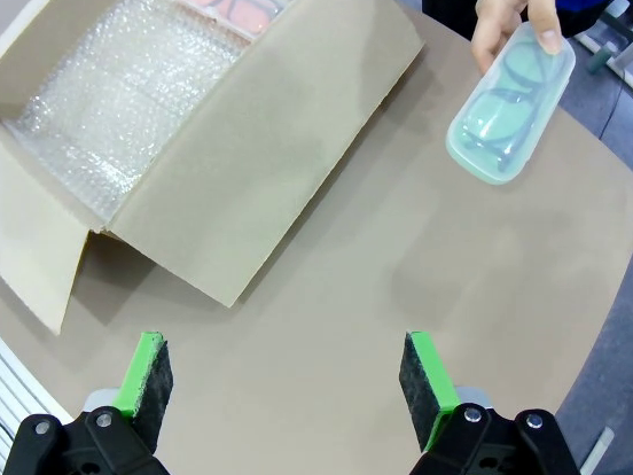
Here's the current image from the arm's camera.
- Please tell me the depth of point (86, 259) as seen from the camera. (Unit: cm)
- Close to 38.1 centimeters.
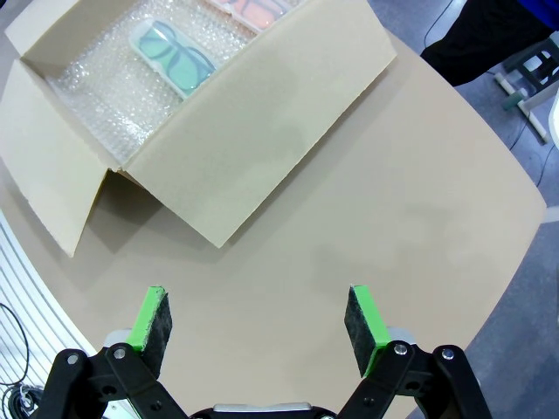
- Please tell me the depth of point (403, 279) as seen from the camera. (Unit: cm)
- Close to 35.2 centimeters.
